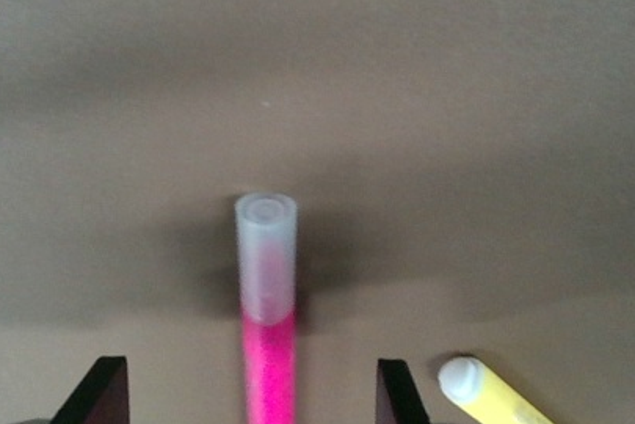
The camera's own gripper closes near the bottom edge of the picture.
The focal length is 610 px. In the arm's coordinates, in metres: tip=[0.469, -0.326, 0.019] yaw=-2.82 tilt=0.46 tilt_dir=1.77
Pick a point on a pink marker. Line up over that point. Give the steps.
Pink marker: pixel (268, 401)
Spot straight below the gripper: (256, 354)
Offset right in the image: about 0.003 m
Offset up in the image: about -0.023 m
Image right, in the arm's axes = (cos(yaw), sin(yaw)) = (cos(-2.82), sin(-2.82)) = (-0.949, -0.316)
Image up, in the arm's axes = (-sin(yaw), cos(yaw)) = (0.316, -0.949)
Move = offset right * image right + offset up * image up = 0.003 * (-0.949, -0.316) + (-0.023) * (0.316, -0.949) = (-0.010, 0.021) m
New position = tip + move = (0.469, -0.326) + (-0.010, 0.021) = (0.459, -0.305) m
Length of the move = sqrt((-0.010)^2 + 0.021^2) = 0.023 m
Lined up to begin with (within 0.02 m)? 0.023 >= 0.02, so no
